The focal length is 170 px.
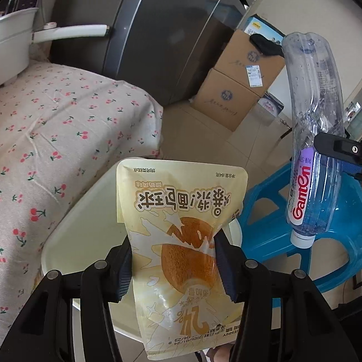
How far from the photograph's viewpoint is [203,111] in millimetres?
1036

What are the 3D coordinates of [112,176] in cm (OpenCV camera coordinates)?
(-9.6, -0.7, 22.6)

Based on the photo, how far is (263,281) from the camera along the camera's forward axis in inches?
2.38

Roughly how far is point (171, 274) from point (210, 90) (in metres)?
1.044

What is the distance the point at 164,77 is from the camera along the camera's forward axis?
62.2 cm

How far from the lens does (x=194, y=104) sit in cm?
102.3

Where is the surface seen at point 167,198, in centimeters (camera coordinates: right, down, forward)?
(-0.8, 1.0, 9.8)

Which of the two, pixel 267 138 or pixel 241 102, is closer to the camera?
pixel 241 102

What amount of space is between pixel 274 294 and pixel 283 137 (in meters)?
1.911

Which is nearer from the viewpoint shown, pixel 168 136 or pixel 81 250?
pixel 81 250

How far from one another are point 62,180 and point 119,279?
0.408 feet

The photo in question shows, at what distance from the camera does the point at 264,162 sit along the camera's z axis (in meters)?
1.038

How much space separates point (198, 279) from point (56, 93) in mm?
330

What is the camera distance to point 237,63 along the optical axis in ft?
2.438

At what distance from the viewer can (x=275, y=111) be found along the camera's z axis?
6.149ft

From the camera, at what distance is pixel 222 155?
863 mm

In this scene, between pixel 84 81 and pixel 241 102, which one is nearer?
pixel 84 81
